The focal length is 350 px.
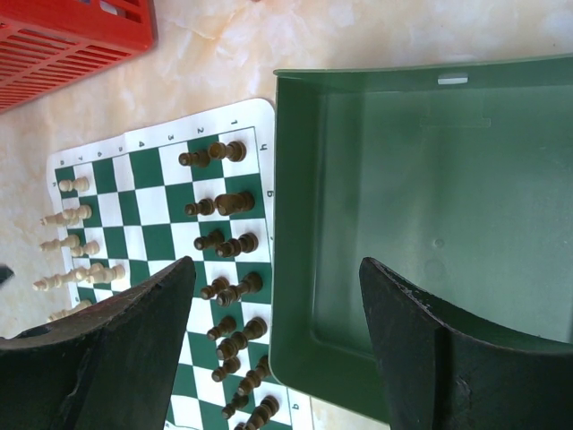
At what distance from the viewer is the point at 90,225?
408 mm

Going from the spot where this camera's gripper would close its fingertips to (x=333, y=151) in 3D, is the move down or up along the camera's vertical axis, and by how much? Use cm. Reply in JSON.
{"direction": "up", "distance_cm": 6.8}

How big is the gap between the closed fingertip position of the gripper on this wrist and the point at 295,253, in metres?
0.097

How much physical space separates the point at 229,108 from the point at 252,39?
56 mm

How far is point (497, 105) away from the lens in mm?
200

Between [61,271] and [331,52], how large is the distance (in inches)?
17.02

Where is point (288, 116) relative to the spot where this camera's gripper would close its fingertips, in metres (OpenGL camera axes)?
(0.005, 0.083, -0.066)

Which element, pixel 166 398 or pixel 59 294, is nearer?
pixel 166 398

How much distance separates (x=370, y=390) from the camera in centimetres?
22.5

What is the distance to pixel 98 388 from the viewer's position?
7.0cm

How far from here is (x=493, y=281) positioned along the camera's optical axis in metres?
0.214

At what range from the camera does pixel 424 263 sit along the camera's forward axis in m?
0.233

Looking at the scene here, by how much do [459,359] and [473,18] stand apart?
20.9 cm

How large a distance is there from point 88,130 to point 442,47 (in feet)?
1.184

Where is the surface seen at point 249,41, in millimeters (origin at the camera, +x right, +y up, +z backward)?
(-29, 138, -274)

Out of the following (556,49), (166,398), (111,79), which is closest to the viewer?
(166,398)

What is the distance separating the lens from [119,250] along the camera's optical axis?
0.388 metres

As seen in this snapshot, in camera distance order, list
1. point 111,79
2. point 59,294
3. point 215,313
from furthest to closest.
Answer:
point 59,294 > point 111,79 > point 215,313

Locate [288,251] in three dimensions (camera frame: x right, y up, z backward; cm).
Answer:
(0.2, -2.2, -23.6)

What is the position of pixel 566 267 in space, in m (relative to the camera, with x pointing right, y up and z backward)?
(0.158, -0.028, -0.195)

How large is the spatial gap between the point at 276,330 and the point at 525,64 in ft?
0.666

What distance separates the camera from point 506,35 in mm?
194

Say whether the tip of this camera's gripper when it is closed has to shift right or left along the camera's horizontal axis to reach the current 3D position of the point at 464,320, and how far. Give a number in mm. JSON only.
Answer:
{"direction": "right", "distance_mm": 47}

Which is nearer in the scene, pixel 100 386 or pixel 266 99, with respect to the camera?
pixel 100 386

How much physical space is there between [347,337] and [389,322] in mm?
169

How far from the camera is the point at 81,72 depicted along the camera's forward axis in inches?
13.30

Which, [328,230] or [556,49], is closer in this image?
[556,49]
